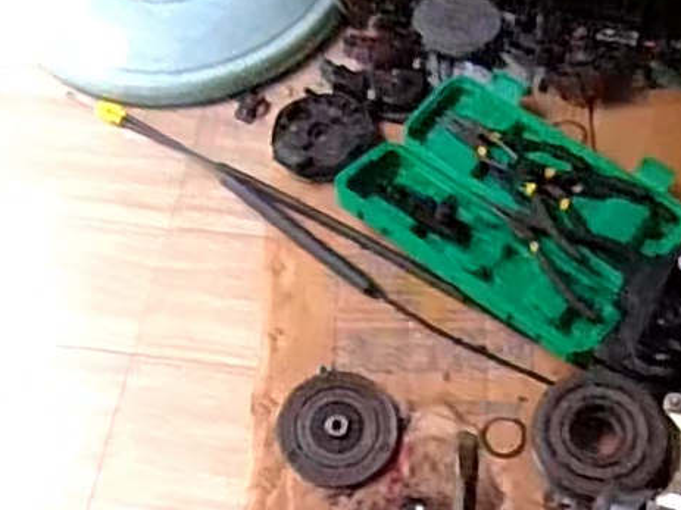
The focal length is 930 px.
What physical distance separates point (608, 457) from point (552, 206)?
266mm

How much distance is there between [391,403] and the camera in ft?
2.746

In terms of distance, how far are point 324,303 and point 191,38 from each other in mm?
385

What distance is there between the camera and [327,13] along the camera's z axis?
1071 millimetres

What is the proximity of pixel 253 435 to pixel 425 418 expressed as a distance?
0.157 m

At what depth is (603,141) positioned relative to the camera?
96.7 cm

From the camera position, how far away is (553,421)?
77.6cm

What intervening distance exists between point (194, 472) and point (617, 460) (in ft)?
1.230

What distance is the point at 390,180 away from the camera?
3.074 ft

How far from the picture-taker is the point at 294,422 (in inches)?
32.78

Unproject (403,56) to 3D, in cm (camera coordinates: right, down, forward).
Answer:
(7.1, -21.8, 104.6)

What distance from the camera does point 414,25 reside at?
1.080 metres

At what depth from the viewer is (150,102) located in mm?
1079

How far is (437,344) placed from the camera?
0.874 meters

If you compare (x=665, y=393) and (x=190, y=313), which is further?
(x=190, y=313)

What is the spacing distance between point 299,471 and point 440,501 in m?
0.128

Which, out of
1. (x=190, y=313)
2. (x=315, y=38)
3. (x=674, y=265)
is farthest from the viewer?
(x=315, y=38)

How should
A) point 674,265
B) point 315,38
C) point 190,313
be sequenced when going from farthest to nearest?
point 315,38, point 190,313, point 674,265

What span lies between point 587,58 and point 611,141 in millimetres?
90

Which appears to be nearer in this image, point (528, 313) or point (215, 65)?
point (528, 313)

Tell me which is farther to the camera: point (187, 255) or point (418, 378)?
point (187, 255)

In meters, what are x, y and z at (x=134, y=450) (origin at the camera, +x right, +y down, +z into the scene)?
(-0.188, 0.180, 0.853)

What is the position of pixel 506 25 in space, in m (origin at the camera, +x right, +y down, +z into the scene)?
(0.187, -0.255, 1.055)
